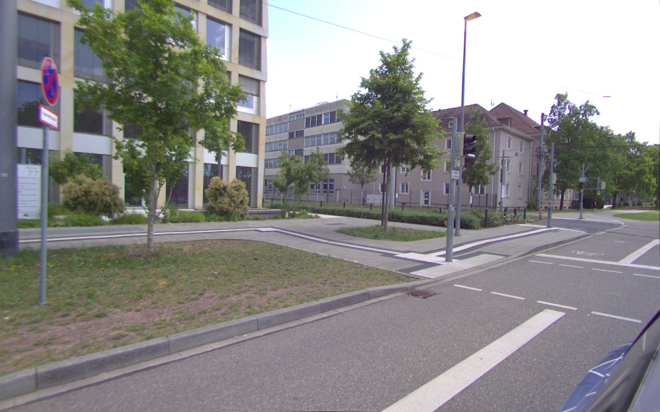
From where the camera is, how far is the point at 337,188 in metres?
62.8

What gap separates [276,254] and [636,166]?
293 feet

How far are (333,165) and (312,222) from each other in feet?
155

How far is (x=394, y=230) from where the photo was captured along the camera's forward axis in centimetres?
1405

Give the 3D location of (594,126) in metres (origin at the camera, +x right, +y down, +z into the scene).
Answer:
(33.88, -9.21, 43.04)

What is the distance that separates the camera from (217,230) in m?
12.7

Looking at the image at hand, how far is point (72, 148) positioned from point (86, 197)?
423 inches

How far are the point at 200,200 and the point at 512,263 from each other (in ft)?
76.6

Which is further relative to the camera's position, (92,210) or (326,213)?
(326,213)

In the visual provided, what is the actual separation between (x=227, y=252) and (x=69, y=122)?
19.3 meters

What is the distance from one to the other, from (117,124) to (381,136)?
9.25 metres

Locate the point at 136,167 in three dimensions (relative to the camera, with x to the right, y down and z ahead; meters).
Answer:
(-7.55, -1.34, 13.65)

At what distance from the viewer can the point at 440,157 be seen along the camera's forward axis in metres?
14.7

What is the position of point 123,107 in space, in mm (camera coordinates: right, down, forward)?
(-4825, -2174, 8141)

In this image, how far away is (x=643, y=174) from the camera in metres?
70.6

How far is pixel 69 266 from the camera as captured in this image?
6.39m

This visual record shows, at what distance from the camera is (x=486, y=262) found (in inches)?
329

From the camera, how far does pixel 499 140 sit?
41678 millimetres

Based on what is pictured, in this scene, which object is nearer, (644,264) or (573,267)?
(573,267)

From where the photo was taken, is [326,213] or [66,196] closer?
[66,196]

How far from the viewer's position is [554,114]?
48.3 metres

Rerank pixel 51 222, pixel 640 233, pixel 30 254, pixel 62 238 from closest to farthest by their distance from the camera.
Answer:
pixel 30 254
pixel 62 238
pixel 51 222
pixel 640 233

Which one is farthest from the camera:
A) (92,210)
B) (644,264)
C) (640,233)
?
(640,233)
